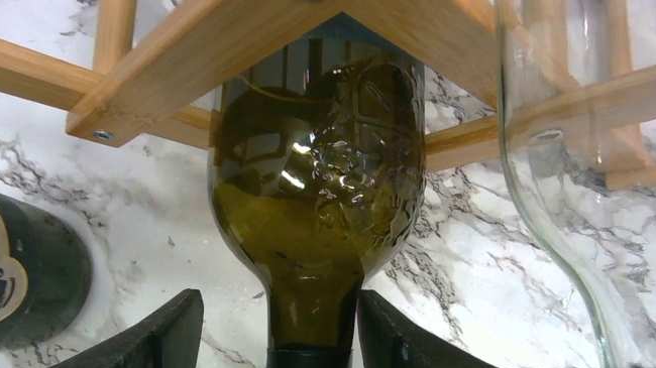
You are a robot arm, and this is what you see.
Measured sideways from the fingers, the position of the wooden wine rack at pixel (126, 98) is 4.5 centimetres to the left.
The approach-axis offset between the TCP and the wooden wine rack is 3.4 centimetres.
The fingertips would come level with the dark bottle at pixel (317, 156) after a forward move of 1.7 centimetres.
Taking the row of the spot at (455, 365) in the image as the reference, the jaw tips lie above it.
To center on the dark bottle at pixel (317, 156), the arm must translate right.
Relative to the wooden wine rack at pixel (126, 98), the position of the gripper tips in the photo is lower.
